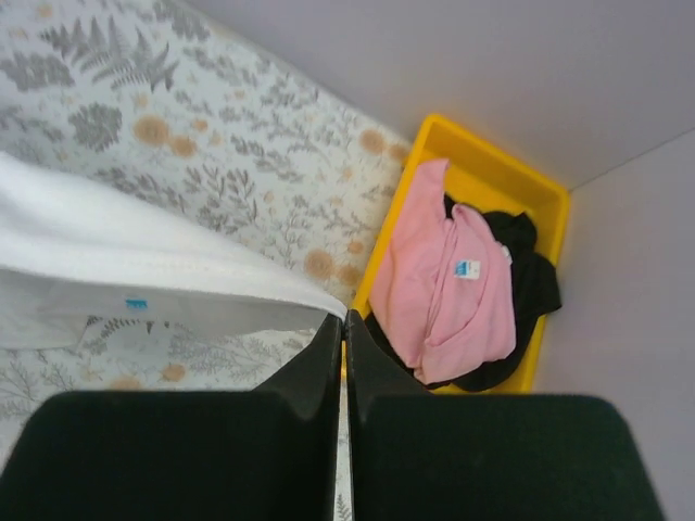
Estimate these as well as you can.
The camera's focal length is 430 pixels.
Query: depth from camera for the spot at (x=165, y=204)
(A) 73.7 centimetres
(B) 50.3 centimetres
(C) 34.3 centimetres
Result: B
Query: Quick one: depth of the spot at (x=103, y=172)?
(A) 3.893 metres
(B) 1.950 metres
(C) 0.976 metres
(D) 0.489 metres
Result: D
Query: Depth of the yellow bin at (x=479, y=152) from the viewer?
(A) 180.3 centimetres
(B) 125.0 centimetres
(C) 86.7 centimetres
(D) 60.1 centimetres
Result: D
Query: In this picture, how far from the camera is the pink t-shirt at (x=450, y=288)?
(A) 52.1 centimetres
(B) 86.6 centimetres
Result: A
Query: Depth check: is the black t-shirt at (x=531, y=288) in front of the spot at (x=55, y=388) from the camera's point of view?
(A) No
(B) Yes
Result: A
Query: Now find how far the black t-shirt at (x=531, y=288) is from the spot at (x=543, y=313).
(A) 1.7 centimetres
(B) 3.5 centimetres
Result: B
